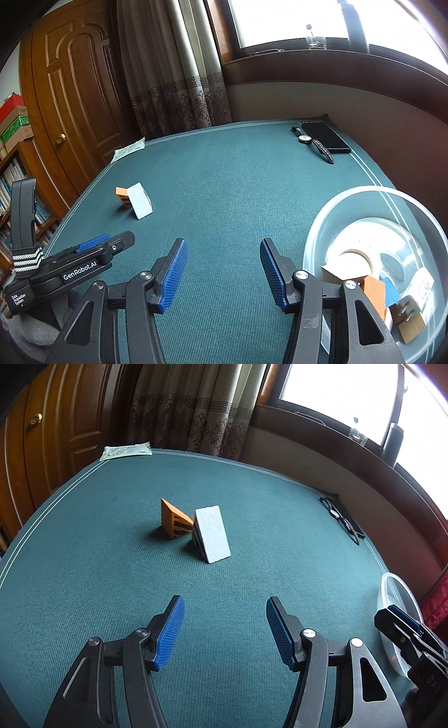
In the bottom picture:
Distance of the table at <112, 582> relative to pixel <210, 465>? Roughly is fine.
35 centimeters.
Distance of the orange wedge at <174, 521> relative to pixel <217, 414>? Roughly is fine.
59 centimeters.
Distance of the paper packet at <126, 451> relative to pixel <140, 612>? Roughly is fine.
45 centimeters.
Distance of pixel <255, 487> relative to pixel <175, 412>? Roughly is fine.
59 centimeters.
